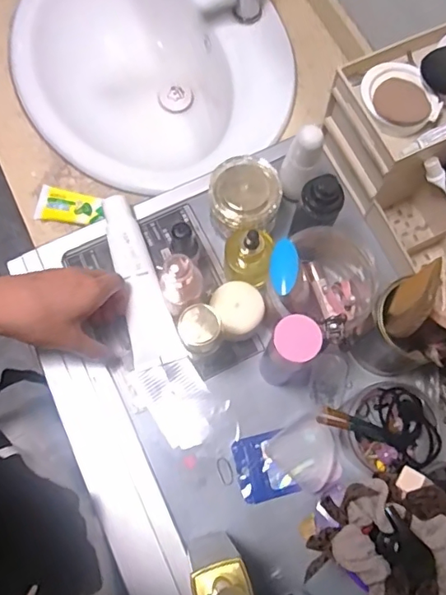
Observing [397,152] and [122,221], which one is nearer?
[397,152]

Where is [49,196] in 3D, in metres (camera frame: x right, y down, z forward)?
(-0.272, -0.159, 0.815)

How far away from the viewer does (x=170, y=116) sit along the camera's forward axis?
1.048m

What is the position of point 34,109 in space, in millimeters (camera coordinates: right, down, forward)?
(-361, -361, 990)

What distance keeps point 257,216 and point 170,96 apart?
63.1 centimetres

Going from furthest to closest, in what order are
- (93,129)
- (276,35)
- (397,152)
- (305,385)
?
(93,129) → (276,35) → (305,385) → (397,152)

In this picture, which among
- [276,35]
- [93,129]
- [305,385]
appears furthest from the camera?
[93,129]

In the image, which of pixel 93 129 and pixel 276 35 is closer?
pixel 276 35

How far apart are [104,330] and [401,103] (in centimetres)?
36.0

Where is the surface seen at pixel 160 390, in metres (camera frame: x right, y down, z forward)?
(-0.062, 0.093, 0.523)

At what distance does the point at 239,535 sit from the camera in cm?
48.5

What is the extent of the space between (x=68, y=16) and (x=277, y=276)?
0.780 m

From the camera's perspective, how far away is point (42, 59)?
0.950 meters

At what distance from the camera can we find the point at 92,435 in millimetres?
527

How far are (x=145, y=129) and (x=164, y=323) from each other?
0.651 meters

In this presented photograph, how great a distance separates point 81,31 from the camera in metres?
0.951

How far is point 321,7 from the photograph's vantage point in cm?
88.8

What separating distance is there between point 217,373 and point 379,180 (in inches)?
9.73

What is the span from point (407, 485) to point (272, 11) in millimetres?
805

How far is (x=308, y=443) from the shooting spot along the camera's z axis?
1.637 ft

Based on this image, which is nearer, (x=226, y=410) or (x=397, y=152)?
(x=397, y=152)

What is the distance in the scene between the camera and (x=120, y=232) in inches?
20.93

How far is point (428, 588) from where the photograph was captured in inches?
12.97
